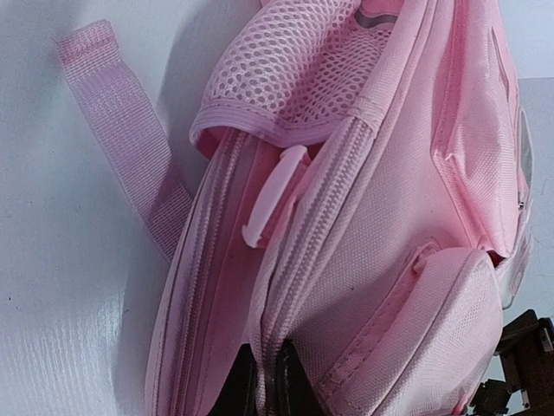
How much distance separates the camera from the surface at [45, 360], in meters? 0.095 m.
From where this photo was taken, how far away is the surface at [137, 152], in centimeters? 11.8 cm.
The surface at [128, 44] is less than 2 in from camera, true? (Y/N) N.
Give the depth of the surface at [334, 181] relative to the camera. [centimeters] 8.1 cm.
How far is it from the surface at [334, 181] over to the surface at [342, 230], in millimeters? 15 mm.
